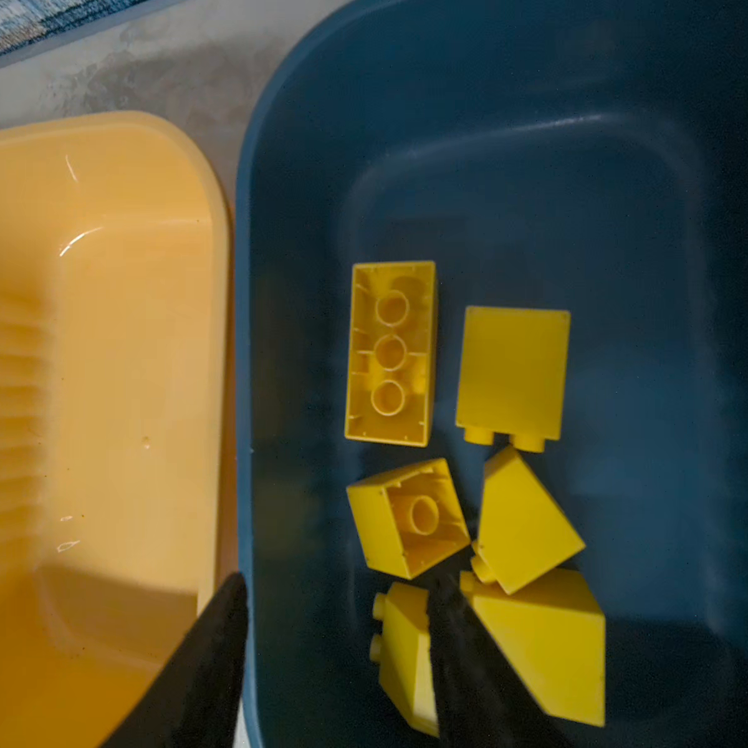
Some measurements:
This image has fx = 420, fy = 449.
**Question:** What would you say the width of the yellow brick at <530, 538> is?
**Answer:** About 29 mm.

